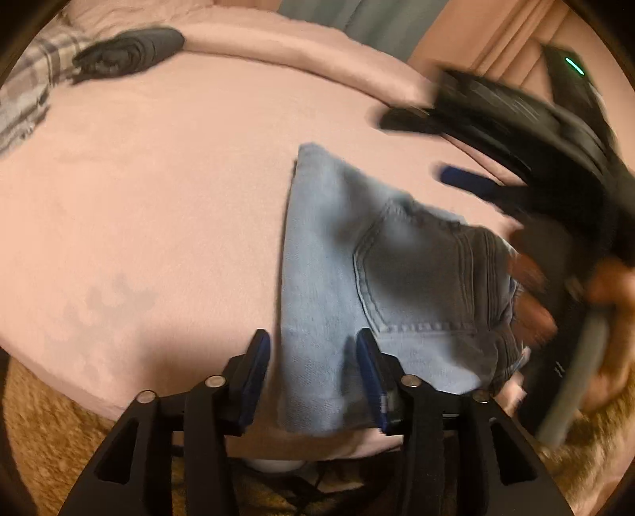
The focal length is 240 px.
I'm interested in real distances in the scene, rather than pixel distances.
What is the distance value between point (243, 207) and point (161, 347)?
0.117 m

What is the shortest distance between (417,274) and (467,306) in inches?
1.82

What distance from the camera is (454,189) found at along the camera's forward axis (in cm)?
37.5

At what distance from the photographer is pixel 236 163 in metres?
0.202

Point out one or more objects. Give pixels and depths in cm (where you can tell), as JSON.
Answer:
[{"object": "pink bed", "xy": [159, 199], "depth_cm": 15.4}, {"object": "plaid cloth", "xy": [32, 91]}, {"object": "dark folded garment", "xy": [131, 52]}]

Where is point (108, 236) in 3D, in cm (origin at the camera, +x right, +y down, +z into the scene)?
(-14.6, -2.3, 12.4)

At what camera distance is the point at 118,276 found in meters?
0.116

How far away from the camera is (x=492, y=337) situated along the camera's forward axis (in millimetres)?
141

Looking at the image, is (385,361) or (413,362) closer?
(385,361)

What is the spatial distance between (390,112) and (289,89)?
0.355 meters

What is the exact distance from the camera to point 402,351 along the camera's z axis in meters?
0.136

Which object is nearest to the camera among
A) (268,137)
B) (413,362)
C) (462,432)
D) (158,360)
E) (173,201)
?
(462,432)

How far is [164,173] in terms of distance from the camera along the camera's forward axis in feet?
0.548

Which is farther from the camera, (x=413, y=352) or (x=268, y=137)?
(x=268, y=137)

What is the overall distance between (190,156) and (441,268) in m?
0.233

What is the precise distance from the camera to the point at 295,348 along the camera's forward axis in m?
0.122

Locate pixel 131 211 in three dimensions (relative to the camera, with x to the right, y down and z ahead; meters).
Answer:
(-0.138, -0.044, 0.140)

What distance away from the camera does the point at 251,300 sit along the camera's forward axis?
14.7cm
